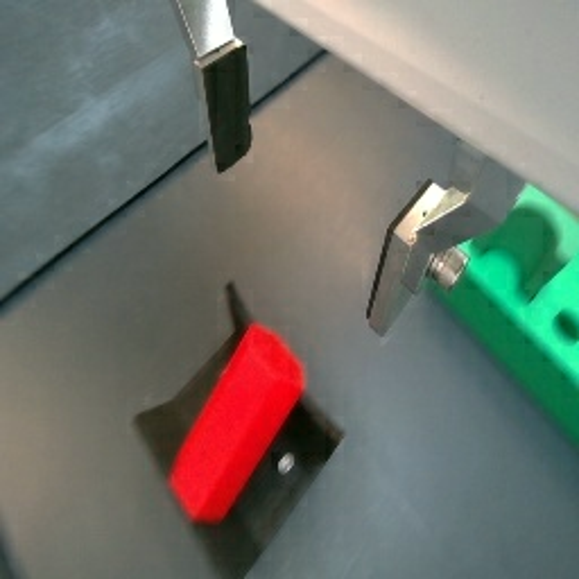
Question: What's the camera's distance to the point at column 258, row 157 in cm?
Answer: 41.7 centimetres.

Question: Measure the point at column 356, row 73 to the point at column 353, row 48, straight line. Report lengths in cm.
Answer: 44.0 centimetres.

Question: Is the point at column 26, row 206 farther from the camera than the point at column 353, row 48? Yes or no?
Answer: Yes.

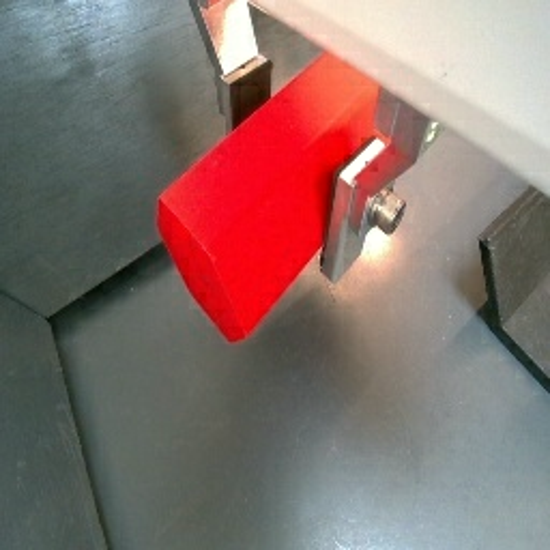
Question: What's the camera's distance to the point at column 510, row 233 in cm?
Answer: 17.4 centimetres.

Question: Measure the point at column 295, row 379 to the point at column 396, row 437, straight line. Report lengths in cm.
Answer: 5.4 centimetres.

Question: Is the point at column 286, row 117 farther from the camera than the point at column 396, row 437? Yes or no?
Answer: No.

